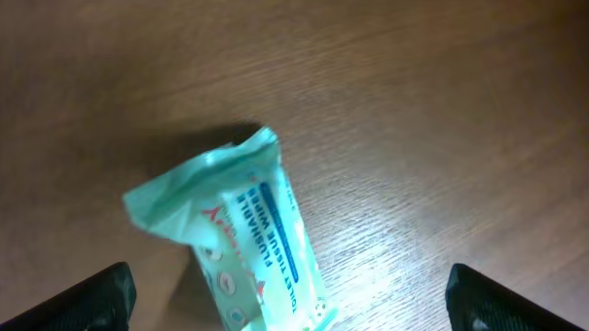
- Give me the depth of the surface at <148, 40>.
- 163 millimetres
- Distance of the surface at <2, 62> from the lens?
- 146 millimetres
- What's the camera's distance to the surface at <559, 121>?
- 247 millimetres
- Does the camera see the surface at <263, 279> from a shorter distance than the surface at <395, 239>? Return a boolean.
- true
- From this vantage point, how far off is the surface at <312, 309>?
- 156 millimetres
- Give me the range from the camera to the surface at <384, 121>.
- 203 millimetres
